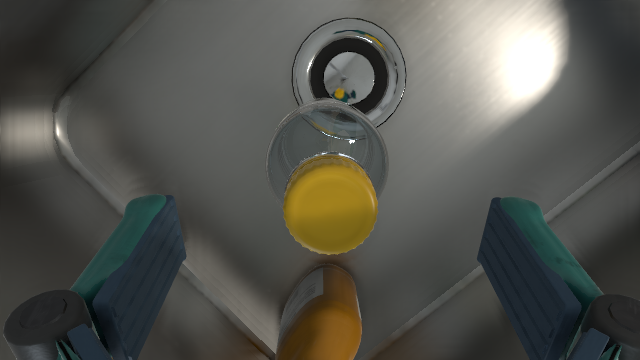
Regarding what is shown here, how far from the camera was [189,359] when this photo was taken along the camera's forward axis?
309 mm

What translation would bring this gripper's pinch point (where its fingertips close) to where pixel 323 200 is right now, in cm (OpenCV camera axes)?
(-0.3, -0.8, -0.1)

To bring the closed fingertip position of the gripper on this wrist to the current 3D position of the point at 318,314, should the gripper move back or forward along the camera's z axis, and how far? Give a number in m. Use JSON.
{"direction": "forward", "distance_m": 0.155}

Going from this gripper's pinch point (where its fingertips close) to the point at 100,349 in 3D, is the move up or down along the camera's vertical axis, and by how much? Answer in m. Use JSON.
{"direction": "down", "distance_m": 0.018}

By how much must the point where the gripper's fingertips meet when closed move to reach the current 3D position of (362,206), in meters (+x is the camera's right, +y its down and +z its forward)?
(0.010, -0.006, -0.001)

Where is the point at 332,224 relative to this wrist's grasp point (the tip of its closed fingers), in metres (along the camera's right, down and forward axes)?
(0.000, 0.000, 0.000)

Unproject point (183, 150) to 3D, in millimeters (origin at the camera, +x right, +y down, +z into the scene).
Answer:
(-113, -24, 349)

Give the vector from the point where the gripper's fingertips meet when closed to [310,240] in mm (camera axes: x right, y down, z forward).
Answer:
(-7, 5, 1)

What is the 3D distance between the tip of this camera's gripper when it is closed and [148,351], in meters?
0.22

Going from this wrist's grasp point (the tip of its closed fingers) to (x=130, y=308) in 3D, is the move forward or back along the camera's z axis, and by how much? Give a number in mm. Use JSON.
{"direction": "back", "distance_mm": 35}

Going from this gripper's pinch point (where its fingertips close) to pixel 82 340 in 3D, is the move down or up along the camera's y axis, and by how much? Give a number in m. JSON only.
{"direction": "down", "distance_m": 0.017}

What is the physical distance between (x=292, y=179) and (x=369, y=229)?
0.03 metres

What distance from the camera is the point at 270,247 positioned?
1.202 ft

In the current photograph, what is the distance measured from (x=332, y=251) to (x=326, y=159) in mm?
30

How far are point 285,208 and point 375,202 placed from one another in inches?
1.13

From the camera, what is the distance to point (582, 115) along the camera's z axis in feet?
1.12

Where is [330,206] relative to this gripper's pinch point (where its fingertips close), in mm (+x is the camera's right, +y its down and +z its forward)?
(-1, -6, -1)

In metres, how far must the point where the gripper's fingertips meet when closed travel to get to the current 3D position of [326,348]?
0.17

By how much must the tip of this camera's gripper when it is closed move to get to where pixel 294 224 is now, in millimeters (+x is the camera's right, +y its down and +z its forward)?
(-12, 0, 0)

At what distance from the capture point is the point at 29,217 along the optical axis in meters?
0.28
